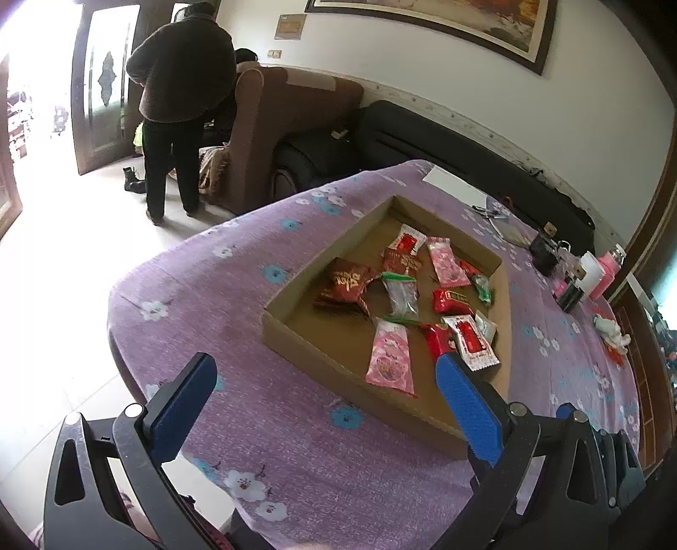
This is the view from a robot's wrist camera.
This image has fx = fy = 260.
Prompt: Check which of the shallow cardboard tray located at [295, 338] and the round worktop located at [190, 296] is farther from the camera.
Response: Farther: the round worktop

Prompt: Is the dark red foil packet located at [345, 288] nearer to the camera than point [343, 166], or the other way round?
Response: Going with the dark red foil packet located at [345, 288].

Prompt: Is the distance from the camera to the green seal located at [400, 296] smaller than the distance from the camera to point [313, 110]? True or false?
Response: True.

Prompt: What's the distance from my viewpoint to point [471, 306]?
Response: Close to 28.6 cm.

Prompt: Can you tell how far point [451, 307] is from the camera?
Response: I'd estimate 25.3 cm.

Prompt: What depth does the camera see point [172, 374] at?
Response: 15.0 cm.

